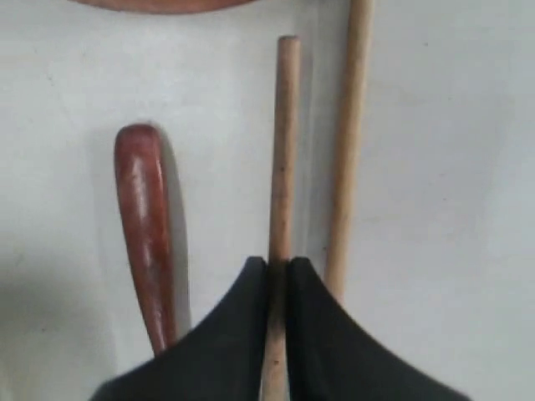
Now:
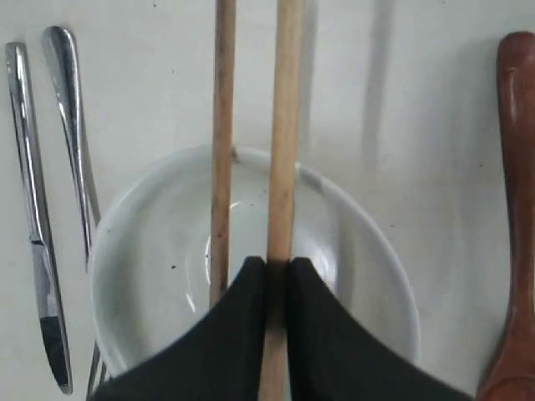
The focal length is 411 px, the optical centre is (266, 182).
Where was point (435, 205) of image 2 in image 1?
[85, 314]
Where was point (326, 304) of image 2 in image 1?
on the gripper
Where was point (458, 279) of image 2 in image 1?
hidden
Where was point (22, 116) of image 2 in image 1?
out of view
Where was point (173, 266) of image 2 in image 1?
out of view
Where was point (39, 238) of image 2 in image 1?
out of view
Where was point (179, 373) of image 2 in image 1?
on the gripper
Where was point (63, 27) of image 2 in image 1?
out of view
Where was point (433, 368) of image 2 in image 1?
out of view
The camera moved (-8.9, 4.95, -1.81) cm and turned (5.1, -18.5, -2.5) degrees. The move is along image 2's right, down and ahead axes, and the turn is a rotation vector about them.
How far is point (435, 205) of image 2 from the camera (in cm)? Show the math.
In image 1: (85, 314)
Lens distortion: small
Corrected for the turn = (85, 314) rotated by (-5.1, 18.5, 2.5) degrees = (219, 338)
Parallax in x = 219 - 435 = -216 px
Pixels from centre = 219 - 266 = -47 px
Depth = (focal length × move right - pixels from centre × move ahead) / parallax = (411 × (-8.9) - (-47) × (-1.81)) / (-216) = (-3657.9 - 85.07) / (-216) = -3742.97 / (-216) = 17.3 cm
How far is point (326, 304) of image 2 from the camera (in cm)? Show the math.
In image 1: it moves with the camera, so can't triangulate
Estimated depth ≈ 8.9 cm
